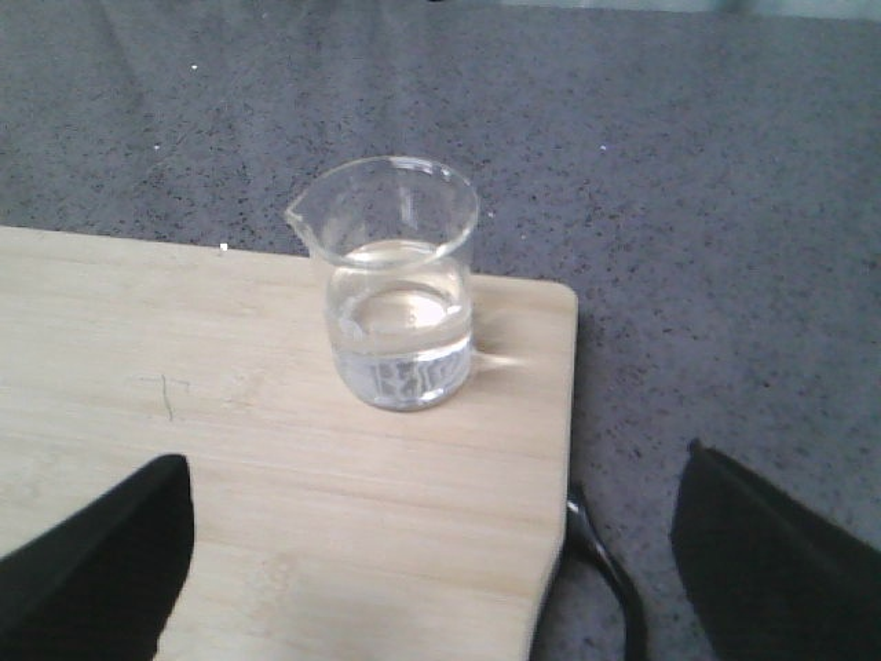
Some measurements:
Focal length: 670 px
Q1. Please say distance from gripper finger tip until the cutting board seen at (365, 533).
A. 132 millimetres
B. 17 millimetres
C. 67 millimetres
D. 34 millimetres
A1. C. 67 millimetres

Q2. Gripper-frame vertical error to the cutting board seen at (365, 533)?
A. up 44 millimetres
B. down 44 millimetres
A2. B. down 44 millimetres

